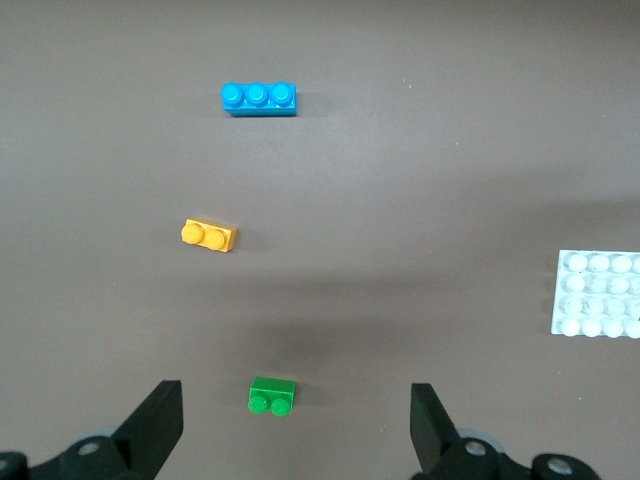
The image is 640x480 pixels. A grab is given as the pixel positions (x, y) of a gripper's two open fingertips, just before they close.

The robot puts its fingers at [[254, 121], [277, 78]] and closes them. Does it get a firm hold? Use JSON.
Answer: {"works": true}

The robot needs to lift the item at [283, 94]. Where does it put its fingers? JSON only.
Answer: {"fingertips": [[260, 80], [261, 119]]}

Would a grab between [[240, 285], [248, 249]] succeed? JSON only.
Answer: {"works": false, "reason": "misses"}

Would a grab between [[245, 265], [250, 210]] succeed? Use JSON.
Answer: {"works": false, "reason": "misses"}

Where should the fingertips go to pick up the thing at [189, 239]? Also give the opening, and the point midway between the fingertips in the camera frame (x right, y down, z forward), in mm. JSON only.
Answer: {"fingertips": [[207, 251], [214, 217]], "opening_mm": 50, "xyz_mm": [-156, -14, 541]}

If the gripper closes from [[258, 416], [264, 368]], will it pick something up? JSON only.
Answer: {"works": true}

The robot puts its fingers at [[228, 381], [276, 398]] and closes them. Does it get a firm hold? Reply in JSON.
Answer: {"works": false, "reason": "finger_hits_object"}

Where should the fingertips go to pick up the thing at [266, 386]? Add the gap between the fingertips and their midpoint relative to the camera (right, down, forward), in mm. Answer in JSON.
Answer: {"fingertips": [[272, 417], [276, 370]], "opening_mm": 74, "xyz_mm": [-71, 220, 568]}

